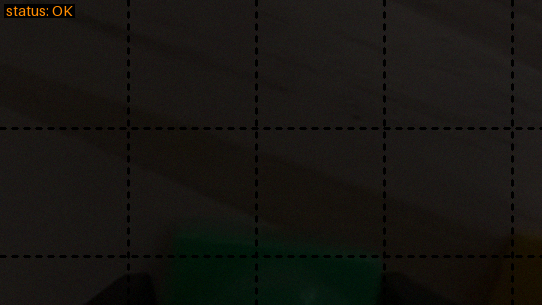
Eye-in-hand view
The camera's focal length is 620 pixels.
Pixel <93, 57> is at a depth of 10.1 centimeters.
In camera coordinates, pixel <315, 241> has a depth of 10.7 centimeters.
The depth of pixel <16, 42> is 9.9 centimeters.
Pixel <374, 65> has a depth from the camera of 10.7 centimeters.
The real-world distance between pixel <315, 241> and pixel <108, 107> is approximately 4.2 centimeters.
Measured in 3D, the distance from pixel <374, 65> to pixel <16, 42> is 6.0 centimeters.
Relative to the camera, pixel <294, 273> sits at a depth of 9.1 centimeters.
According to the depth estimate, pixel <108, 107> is 10.2 centimeters from the camera.
